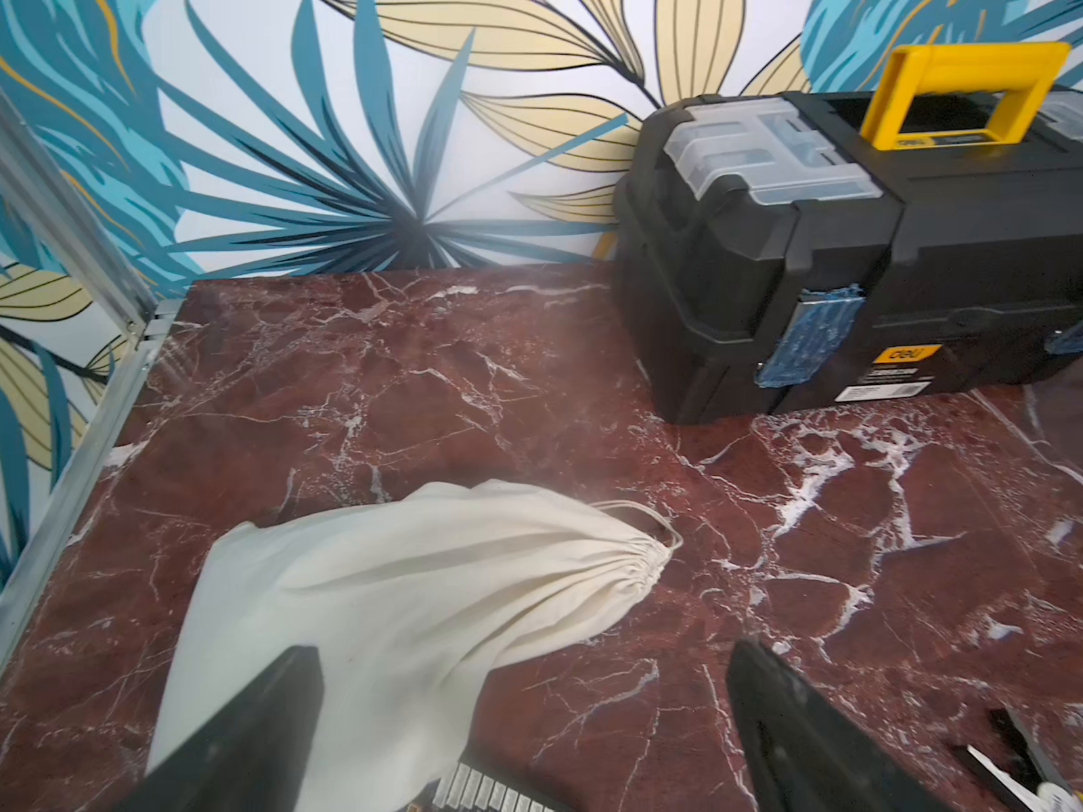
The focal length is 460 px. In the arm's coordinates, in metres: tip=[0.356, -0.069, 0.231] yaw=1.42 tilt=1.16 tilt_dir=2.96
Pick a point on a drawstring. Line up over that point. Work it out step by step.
Drawstring: pixel (656, 517)
Where the gripper would land: (500, 753)
Error right in the picture ≈ 0.116 m
Error up in the picture ≈ 0.139 m
Picture right, in the arm's axes = (cos(yaw), sin(yaw)) = (cos(1.42), sin(1.42)) = (0.150, 0.989)
Picture up, in the arm's axes = (-sin(yaw), cos(yaw)) = (-0.989, 0.150)
Move = error right * picture right + error up * picture up = 0.116 * (0.150, 0.989) + 0.139 * (-0.989, 0.150) = (-0.120, 0.136) m
New position = tip + move = (0.356, -0.069) + (-0.120, 0.136) = (0.236, 0.067) m
Length of the move = sqrt((-0.120)^2 + 0.136^2) = 0.181 m
Lined up before moving (within 0.02 m)? 0.181 >= 0.02, so no
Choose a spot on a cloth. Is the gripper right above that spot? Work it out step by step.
Cloth: pixel (431, 587)
Where the gripper would land: (500, 753)
Error right in the picture ≈ -0.036 m
Error up in the picture ≈ 0.051 m
Picture right, in the arm's axes = (cos(yaw), sin(yaw)) = (cos(1.42), sin(1.42)) = (0.150, 0.989)
Picture up, in the arm's axes = (-sin(yaw), cos(yaw)) = (-0.989, 0.150)
Move = error right * picture right + error up * picture up = -0.036 * (0.150, 0.989) + 0.051 * (-0.989, 0.150) = (-0.056, -0.028) m
New position = tip + move = (0.356, -0.069) + (-0.056, -0.028) = (0.300, -0.097) m
Length of the move = sqrt((-0.056)^2 + (-0.028)^2) = 0.063 m
Lined up (within 0.02 m)? 0.063 >= 0.02, so no
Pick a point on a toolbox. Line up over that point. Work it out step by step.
Toolbox: pixel (918, 238)
Where the gripper would land: (500, 753)
Error right in the picture ≈ 0.244 m
Error up in the picture ≈ 0.226 m
Picture right, in the arm's axes = (cos(yaw), sin(yaw)) = (cos(1.42), sin(1.42)) = (0.150, 0.989)
Picture up, in the arm's axes = (-sin(yaw), cos(yaw)) = (-0.989, 0.150)
Move = error right * picture right + error up * picture up = 0.244 * (0.150, 0.989) + 0.226 * (-0.989, 0.150) = (-0.187, 0.275) m
New position = tip + move = (0.356, -0.069) + (-0.187, 0.275) = (0.169, 0.206) m
Length of the move = sqrt((-0.187)^2 + 0.275^2) = 0.333 m
Lined up before moving (within 0.02 m)? 0.333 >= 0.02, so no
